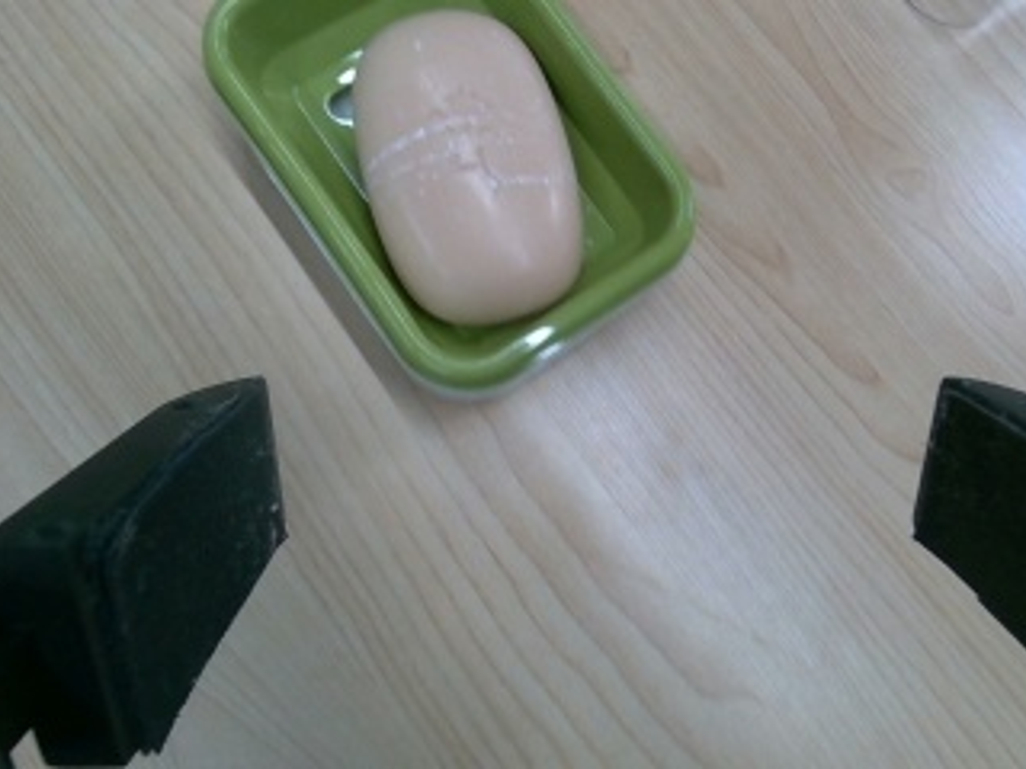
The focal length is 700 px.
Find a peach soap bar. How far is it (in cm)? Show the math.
Location: (463, 152)
Edge pixels: (366, 191), (565, 142)
Size in pixels = sqrt((565 - 366)^2 + (191 - 142)^2) = 205 px
True size: about 5.5 cm
Depth = focal length * true size / size in pixels = 700 * 5.5 / 205 = 18.8 cm
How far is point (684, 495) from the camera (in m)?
0.214
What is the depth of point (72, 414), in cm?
19.7
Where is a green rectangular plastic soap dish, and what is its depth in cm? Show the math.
Location: (283, 43)
Edge pixels: (312, 233), (585, 41)
Size in pixels = sqrt((585 - 312)^2 + (233 - 41)^2) = 334 px
True size: about 10.1 cm
Depth = focal length * true size / size in pixels = 700 * 10.1 / 334 = 21.2 cm
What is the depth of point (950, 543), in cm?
8.6
